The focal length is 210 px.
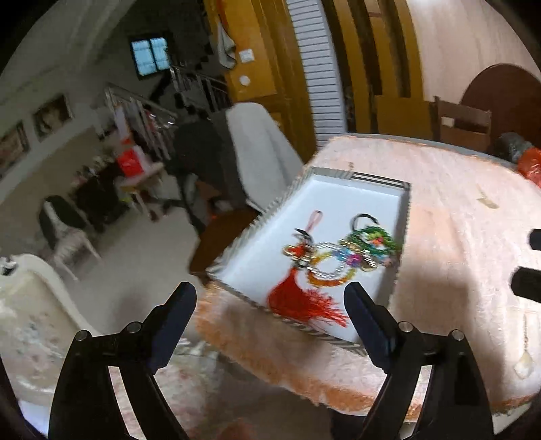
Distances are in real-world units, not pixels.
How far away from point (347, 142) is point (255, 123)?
0.438 m

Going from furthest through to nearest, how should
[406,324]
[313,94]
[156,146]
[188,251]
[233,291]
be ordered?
1. [156,146]
2. [188,251]
3. [313,94]
4. [233,291]
5. [406,324]

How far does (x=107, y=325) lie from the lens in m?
1.141

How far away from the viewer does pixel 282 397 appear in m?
0.640

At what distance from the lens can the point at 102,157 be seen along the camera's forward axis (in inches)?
101.54

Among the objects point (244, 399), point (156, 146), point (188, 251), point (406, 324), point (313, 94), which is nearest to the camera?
point (406, 324)

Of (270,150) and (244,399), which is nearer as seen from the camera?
(244,399)

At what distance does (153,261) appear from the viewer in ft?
5.336

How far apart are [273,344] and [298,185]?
0.307m

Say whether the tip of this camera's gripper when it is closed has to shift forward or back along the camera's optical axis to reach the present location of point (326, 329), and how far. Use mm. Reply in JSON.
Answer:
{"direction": "forward", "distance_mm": 81}

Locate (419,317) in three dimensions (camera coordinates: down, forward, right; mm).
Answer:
(108, 185, 179)

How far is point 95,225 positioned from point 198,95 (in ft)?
8.799

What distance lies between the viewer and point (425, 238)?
270 mm

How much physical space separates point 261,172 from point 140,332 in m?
0.904

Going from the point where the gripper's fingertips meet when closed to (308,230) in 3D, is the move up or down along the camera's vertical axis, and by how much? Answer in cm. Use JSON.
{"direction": "up", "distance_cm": 3.0}

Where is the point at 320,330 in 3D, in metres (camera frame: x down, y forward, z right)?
(0.117, 0.212, 0.057)

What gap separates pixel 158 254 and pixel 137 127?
177.6 cm

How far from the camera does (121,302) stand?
4.315 feet

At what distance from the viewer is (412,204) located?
339 mm

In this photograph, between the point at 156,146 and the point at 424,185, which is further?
the point at 156,146

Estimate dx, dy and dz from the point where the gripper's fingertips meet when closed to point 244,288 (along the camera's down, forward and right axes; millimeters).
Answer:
(50, 150, -35)

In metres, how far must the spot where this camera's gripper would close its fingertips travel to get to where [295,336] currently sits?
0.129

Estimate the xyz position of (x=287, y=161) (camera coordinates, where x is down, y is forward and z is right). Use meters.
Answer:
(-0.340, 1.032, 0.088)

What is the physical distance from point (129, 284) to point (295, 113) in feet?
6.062

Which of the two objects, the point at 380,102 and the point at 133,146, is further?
the point at 133,146

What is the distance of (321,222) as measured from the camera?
1.160 feet

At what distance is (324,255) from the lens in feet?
0.970
